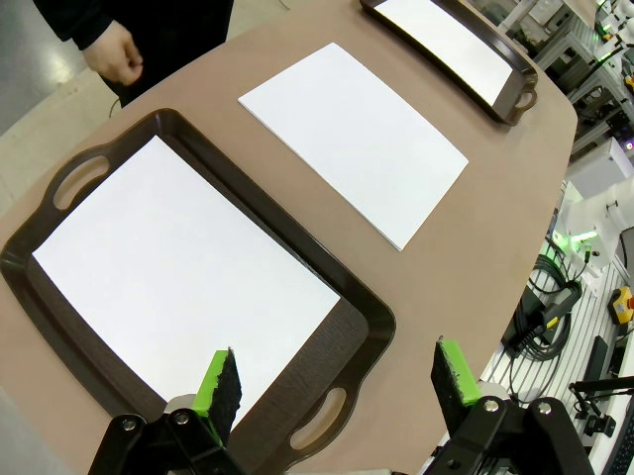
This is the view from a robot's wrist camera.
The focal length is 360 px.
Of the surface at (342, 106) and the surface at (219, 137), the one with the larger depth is the surface at (342, 106).
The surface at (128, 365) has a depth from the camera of 12 in.
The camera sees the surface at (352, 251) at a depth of 17 in.
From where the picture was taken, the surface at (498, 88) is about 26 in away.
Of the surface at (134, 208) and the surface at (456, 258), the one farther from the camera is the surface at (456, 258).
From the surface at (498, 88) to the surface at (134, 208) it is 28 in.
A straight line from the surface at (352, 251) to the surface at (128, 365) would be 11 in long.
